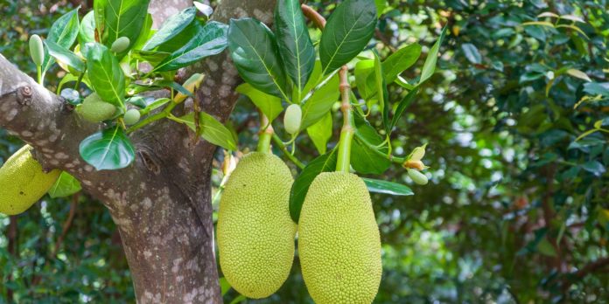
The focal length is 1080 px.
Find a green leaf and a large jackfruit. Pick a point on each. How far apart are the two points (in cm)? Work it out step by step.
Green leaf: pixel (256, 56), depth ≈ 185.6 cm
Large jackfruit: pixel (257, 225), depth ≈ 188.8 cm
Difference across the image ≈ 29.4 cm
Depth difference = 188.8 - 185.6 = 3.2 cm
Straight-line distance = √(difference across the image² + depth difference²) = √(29.4² + 3.2²) = 29.6 cm
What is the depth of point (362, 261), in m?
1.788
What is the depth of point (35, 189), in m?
2.033
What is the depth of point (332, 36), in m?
1.880
